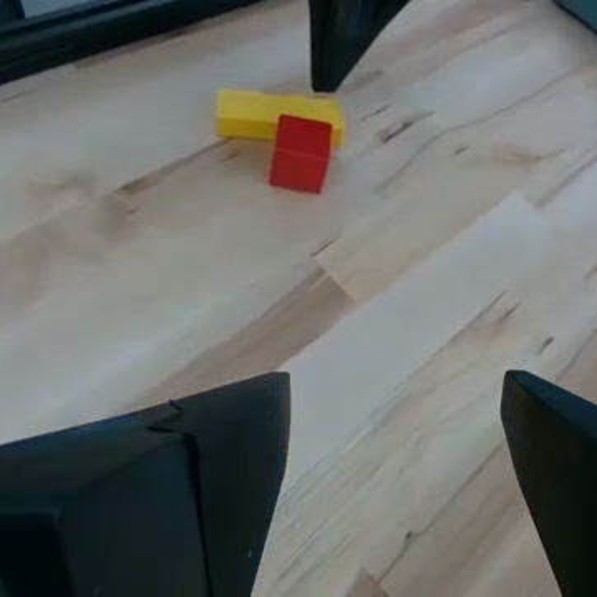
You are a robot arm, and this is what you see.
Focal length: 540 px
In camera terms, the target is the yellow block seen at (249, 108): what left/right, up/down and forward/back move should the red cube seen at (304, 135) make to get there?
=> 1.3 inches to the left, then 0.8 inches up, then 0.6 inches forward
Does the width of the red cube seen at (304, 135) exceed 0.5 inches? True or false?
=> True
